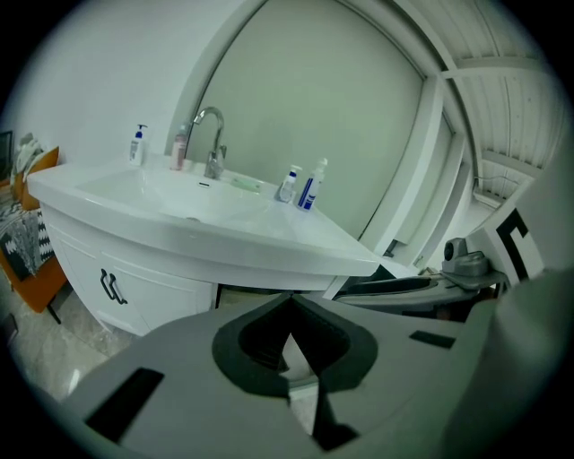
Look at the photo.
**What is the distance between the camera and the sink at pixel (179, 210)?**
0.415 m

**How much distance separates the camera from the point at (329, 157)?**
0.820 m

**Checking: how far is the point at (273, 241) from my camera right now?**
0.205 m

**camera to the point at (370, 241) distance pls**
1.160 m

**Where along the depth axis is the point at (290, 264), counting from the camera?**
0.220 m

